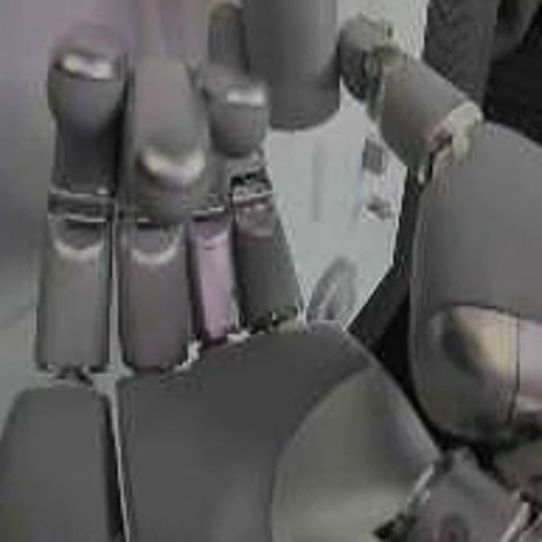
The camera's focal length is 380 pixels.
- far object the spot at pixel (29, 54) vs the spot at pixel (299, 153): The spot at pixel (299, 153).
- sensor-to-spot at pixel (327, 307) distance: 31.1 cm.
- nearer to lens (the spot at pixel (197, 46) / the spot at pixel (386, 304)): The spot at pixel (197, 46).
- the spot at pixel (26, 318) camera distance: 13.5 cm.
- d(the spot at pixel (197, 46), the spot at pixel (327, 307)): 21.2 cm.
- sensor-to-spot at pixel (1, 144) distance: 10.1 cm.
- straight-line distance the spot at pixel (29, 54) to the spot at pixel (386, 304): 48.7 cm.
